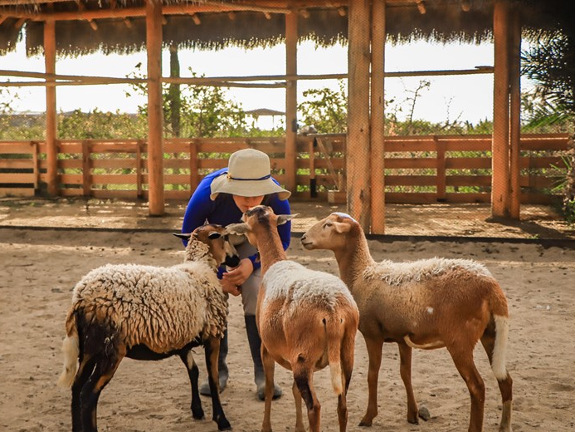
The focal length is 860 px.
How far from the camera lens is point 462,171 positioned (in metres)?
17.3

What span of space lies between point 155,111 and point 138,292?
29.8ft

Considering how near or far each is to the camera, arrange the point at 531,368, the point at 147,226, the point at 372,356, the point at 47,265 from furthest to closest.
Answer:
1. the point at 147,226
2. the point at 47,265
3. the point at 531,368
4. the point at 372,356

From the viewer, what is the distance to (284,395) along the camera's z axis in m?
5.23

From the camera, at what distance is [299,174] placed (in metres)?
16.3

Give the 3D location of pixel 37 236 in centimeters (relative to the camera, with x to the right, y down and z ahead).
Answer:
(-344, 28, 1169)

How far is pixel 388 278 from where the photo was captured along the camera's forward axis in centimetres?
461

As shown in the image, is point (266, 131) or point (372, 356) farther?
point (266, 131)

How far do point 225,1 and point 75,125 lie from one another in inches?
437

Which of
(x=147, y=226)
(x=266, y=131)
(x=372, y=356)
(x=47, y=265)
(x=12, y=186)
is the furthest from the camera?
(x=266, y=131)

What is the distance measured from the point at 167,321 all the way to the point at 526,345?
3075mm

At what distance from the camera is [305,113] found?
1875 centimetres

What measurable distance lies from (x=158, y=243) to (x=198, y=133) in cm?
934

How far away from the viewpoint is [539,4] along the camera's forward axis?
10.1 m

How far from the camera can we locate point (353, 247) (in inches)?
192

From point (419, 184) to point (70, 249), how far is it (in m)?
7.25

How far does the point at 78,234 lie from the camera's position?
1160cm

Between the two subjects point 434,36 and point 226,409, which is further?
point 434,36

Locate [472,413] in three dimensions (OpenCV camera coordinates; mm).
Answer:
(915, 976, 4287)

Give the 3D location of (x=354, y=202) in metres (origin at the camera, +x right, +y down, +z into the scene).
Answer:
(0.82, -0.17, 10.55)

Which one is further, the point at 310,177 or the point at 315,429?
the point at 310,177

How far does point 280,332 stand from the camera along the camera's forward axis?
4.10 metres

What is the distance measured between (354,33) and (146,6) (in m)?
4.12
